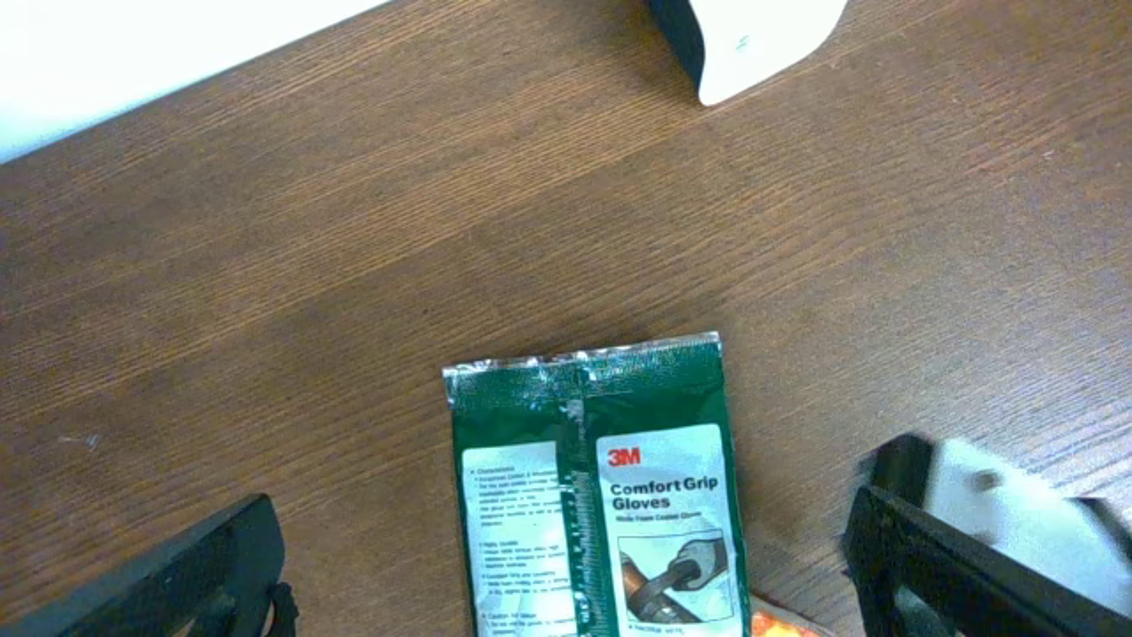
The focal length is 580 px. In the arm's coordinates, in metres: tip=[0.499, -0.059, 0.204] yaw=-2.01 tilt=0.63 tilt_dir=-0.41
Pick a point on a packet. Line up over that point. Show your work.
Packet: pixel (591, 430)
Going straight down, the gripper lands at: (572, 455)
Error right in the image ≈ 0.009 m
Error up in the image ≈ 0.012 m
Image right, in the arm's axes = (cos(yaw), sin(yaw)) = (cos(-2.01), sin(-2.01)) = (-0.425, -0.905)
Image up, in the arm's axes = (-sin(yaw), cos(yaw)) = (0.905, -0.425)
Move = error right * image right + error up * image up = 0.009 * (-0.425, -0.905) + 0.012 * (0.905, -0.425) = (0.007, -0.013) m
New position = tip + move = (0.499, -0.059) + (0.007, -0.013) = (0.506, -0.072) m
Distance to move = sqrt(0.007^2 + (-0.013)^2) = 0.015 m
Lined up already (within 0.02 m)? 0.015 < 0.02, so yes
